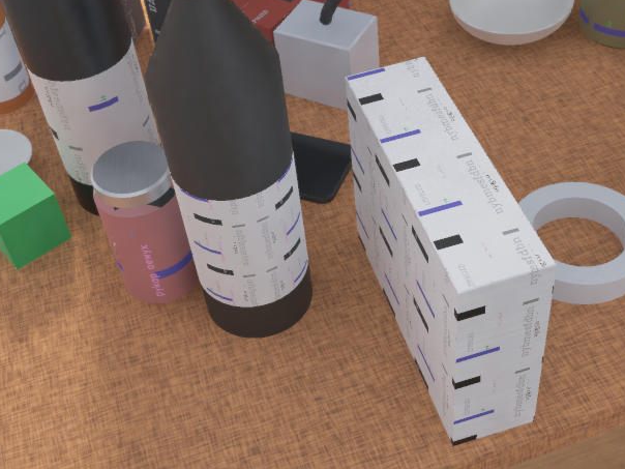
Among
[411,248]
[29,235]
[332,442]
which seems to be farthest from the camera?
[29,235]

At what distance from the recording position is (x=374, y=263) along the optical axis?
78.6 cm

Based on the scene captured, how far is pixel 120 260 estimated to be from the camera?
0.76 m

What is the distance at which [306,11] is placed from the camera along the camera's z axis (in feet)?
3.03

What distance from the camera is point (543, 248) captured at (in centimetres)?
57.1

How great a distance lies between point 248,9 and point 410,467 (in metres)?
0.48

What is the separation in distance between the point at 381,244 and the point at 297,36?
0.26 meters

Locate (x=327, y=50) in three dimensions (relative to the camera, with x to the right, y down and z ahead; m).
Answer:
(0.014, -0.171, 0.893)

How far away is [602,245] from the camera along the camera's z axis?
0.79 metres

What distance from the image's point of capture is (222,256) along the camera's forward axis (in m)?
0.69

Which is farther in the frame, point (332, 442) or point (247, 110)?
point (332, 442)

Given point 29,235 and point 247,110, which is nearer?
point 247,110

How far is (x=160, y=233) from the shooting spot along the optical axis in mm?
732

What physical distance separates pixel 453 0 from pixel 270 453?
0.54m

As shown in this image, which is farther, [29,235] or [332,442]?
[29,235]

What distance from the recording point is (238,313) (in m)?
0.74

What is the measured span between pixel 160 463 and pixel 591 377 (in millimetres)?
321

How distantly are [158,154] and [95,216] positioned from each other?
0.561 ft

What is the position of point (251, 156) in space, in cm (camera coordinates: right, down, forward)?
(-3.9, -5.0, 62.6)

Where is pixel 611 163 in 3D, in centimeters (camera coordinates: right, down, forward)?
(26.5, -6.3, 85.8)

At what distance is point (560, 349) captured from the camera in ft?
2.39

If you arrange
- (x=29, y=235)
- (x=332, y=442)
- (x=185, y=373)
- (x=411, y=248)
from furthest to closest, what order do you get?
1. (x=29, y=235)
2. (x=185, y=373)
3. (x=332, y=442)
4. (x=411, y=248)

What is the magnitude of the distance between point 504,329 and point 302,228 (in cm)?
19.2
